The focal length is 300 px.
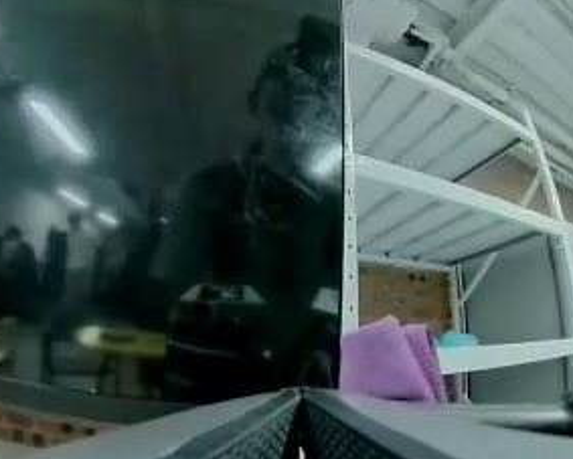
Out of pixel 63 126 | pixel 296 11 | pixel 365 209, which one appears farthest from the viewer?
pixel 365 209

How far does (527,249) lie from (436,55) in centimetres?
115.9

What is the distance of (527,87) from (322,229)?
2.810 m

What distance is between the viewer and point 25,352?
11.5cm

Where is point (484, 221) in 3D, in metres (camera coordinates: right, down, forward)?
(0.690, -0.032, 0.958)

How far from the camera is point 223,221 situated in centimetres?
14.9

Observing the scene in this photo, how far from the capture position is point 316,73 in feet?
0.617

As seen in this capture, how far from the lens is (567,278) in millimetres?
877

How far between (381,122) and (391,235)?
0.447 m

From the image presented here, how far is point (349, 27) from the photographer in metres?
1.419

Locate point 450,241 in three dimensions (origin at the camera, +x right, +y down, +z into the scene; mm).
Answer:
(669, 47, 1161)

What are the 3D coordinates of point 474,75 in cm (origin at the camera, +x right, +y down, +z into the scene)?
(112.6, -93.8, 157.2)

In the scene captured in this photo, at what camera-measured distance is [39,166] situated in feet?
0.427

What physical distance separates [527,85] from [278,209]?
2808 mm

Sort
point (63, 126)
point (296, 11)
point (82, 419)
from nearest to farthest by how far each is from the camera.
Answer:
point (82, 419) → point (63, 126) → point (296, 11)

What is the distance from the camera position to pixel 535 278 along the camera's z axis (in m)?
1.036

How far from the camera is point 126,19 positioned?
0.155 m

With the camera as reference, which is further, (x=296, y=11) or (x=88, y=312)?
(x=296, y=11)

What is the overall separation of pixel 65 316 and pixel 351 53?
93.8 cm

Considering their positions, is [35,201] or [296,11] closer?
[35,201]

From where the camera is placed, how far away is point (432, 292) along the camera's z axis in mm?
1386

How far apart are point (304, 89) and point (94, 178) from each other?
0.130 m

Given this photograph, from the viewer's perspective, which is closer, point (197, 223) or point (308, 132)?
point (197, 223)
